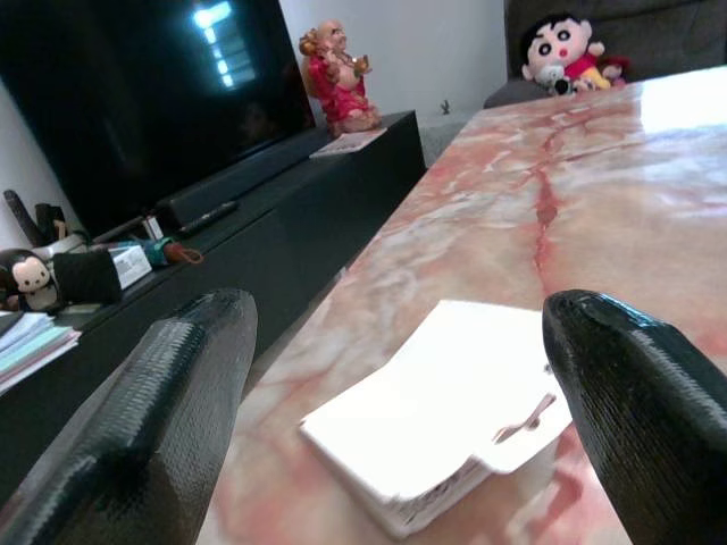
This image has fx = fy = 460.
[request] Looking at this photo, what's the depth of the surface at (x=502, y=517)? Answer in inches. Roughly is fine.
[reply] roughly 7 in
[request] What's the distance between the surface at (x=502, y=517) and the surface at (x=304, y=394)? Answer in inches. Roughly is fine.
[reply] roughly 5 in
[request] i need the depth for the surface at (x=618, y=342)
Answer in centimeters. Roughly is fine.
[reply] roughly 7 cm
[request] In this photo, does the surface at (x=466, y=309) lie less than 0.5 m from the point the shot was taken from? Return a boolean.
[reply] true
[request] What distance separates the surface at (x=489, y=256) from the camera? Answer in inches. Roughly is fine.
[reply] roughly 14 in
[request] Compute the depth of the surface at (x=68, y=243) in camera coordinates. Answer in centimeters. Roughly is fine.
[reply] roughly 109 cm
